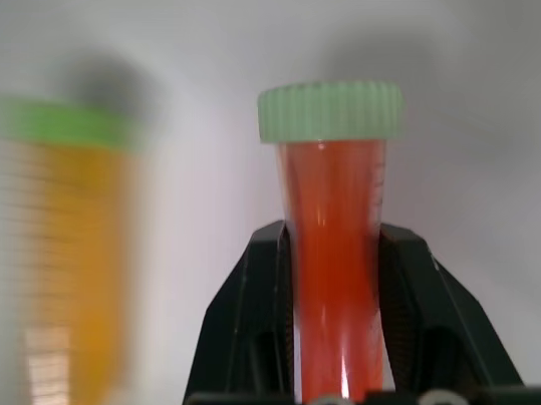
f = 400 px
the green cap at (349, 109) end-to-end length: 3.1 centimeters.
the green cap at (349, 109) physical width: 1.1 centimeters.
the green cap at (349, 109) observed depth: 7.7 centimeters.
